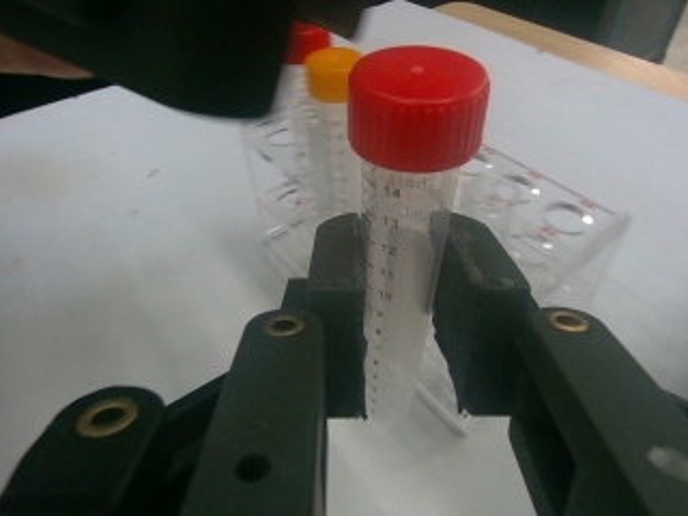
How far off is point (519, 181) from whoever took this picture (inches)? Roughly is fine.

7 in

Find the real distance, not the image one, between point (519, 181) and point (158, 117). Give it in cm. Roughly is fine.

30 cm

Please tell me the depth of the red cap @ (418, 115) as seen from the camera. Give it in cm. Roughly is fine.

6 cm

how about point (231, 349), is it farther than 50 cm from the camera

nope

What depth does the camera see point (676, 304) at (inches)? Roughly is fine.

9 in

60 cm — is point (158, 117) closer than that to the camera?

yep

